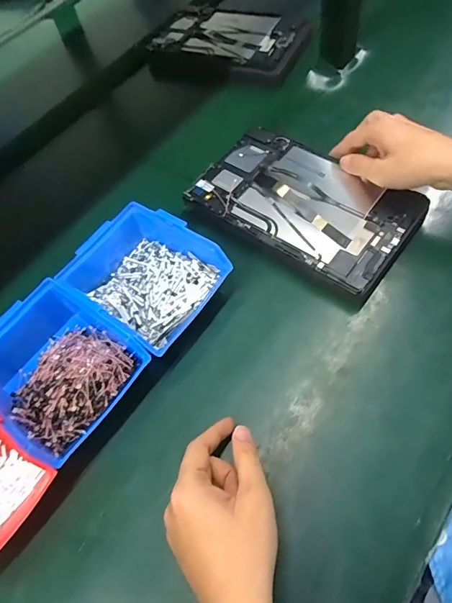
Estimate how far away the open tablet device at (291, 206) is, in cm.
46.3
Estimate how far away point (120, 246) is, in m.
0.39
